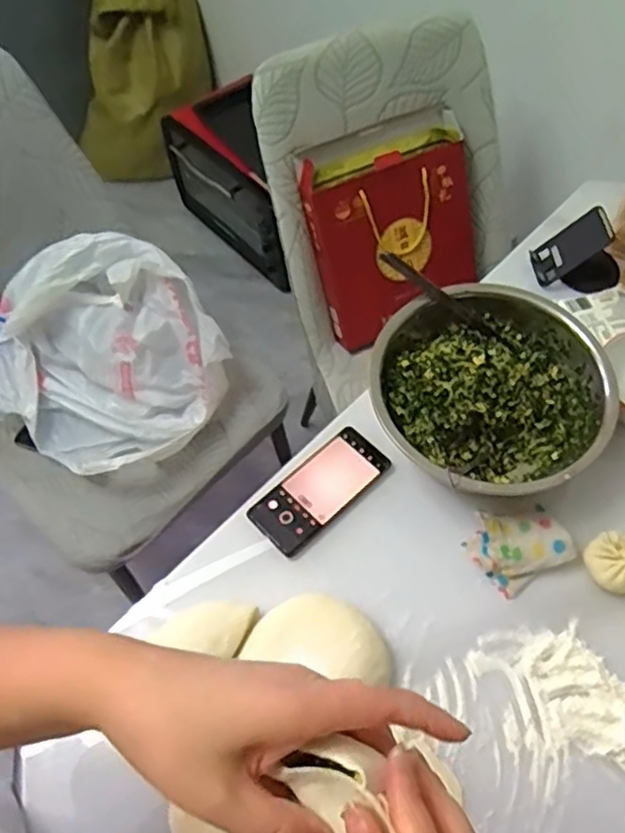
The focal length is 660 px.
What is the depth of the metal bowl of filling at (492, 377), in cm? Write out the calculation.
Edges: (369, 389), (618, 389)
True size across the line of sight ~ 28.3 cm
Size in pixels = 618 - 369 = 249 px
Depth = focal length * true size / size in pixels = 660 * 28.3 / 249 = 75.0 cm
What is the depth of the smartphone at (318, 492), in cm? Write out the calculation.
Edges: (266, 536), (370, 442)
True size across the line of sight ~ 15.7 cm
Size in pixels = sqrt((370 - 266)**2 + (536 - 442)**2) = 140 px
Depth = focal length * true size / size in pixels = 660 * 15.7 / 140 = 74.0 cm
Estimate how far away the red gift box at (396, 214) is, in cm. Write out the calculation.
Edges: (319, 145), (370, 346)
True size across the line of sight ~ 34.9 cm
Size in pixels = sqrt((370 - 319)**2 + (346 - 145)**2) = 207 px
Depth = focal length * true size / size in pixels = 660 * 34.9 / 207 = 111.3 cm
